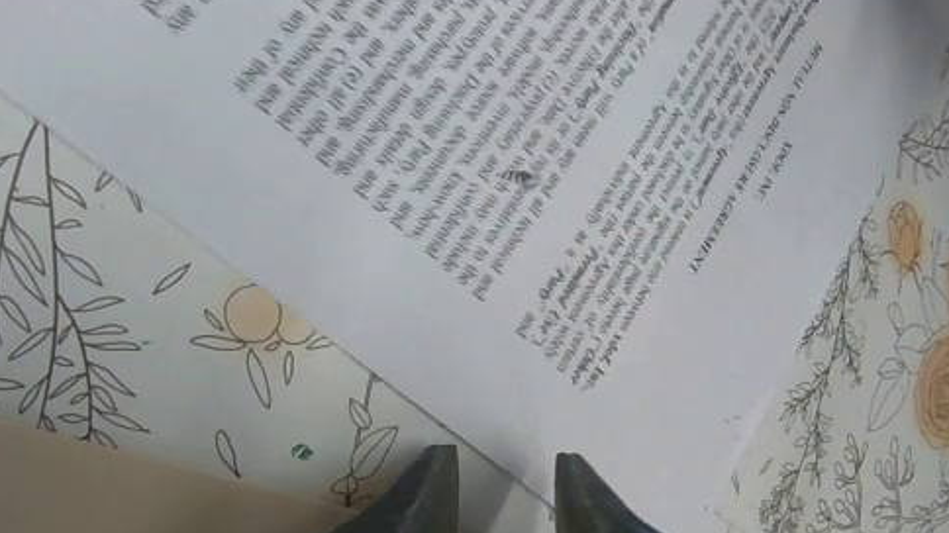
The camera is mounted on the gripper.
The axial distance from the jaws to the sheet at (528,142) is 55 mm.
